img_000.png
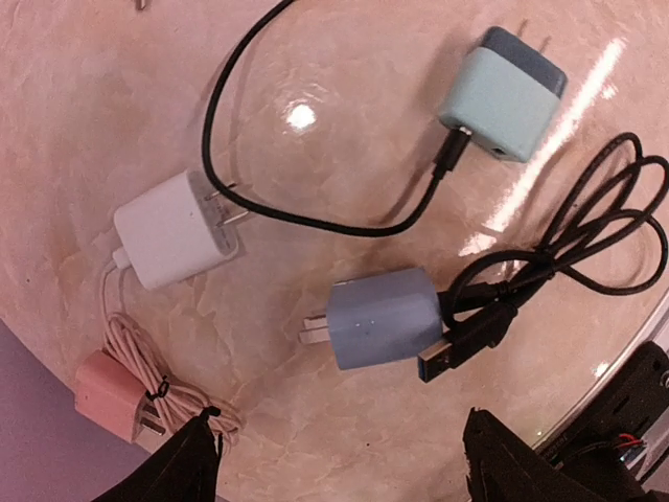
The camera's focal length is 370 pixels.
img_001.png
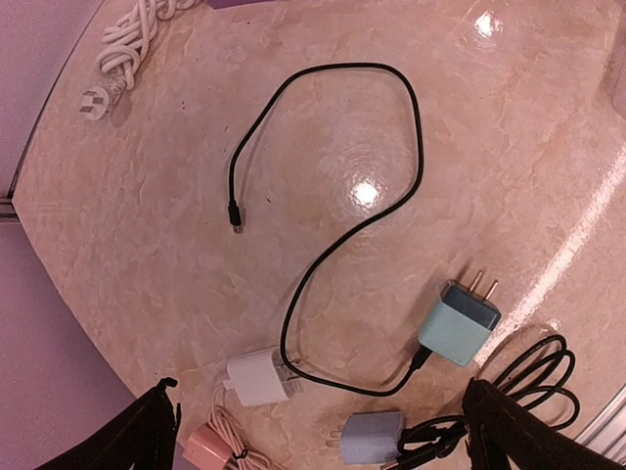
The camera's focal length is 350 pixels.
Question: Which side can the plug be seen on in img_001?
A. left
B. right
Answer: B. right

